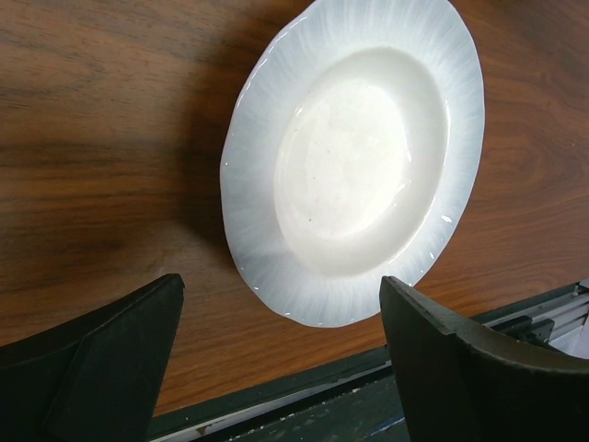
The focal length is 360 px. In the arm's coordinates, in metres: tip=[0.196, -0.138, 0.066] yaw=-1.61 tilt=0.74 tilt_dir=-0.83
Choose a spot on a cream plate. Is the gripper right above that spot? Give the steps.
Cream plate: pixel (354, 142)
Going straight down, the gripper lands at: (254, 262)
Gap right in the picture ≈ 0.079 m
Gap up in the picture ≈ 0.047 m
Picture right, in the arm's axes = (cos(yaw), sin(yaw)) = (cos(-1.61), sin(-1.61)) = (-0.039, -0.999)
Picture up, in the arm's axes = (-sin(yaw), cos(yaw)) = (0.999, -0.039)
Move = gap right * picture right + gap up * picture up = 0.079 * (-0.039, -0.999) + 0.047 * (0.999, -0.039) = (0.044, -0.081) m
Goal = tip + move = (0.196, -0.138) + (0.044, -0.081) = (0.240, -0.219) m
Length of the move = sqrt(0.044^2 + (-0.081)^2) = 0.092 m
Lined up (within 0.02 m)? 0.092 >= 0.02, so no
